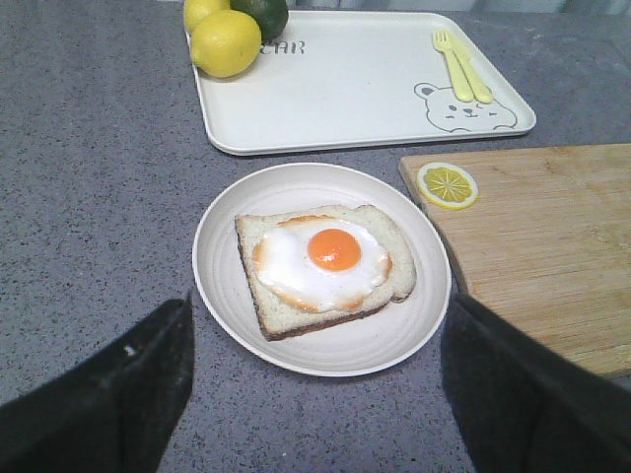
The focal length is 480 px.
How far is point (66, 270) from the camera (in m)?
0.36
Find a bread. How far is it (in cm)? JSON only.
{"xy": [281, 320], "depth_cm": 34.0}
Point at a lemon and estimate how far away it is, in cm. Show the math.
Location: (446, 184)
Edge pixels: (419, 171), (475, 199)
Apparent span = sqrt((475 - 419)**2 + (199 - 171)**2) = 63 px
True span ~ 5.9 cm
Depth = focal length * true span / apparent span = 480 * 5.9 / 63 = 45.0 cm
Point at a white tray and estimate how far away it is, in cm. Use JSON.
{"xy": [347, 79], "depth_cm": 58.9}
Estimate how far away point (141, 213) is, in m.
0.40
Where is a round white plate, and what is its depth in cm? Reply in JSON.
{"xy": [367, 345], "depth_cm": 35.2}
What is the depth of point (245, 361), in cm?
33.5
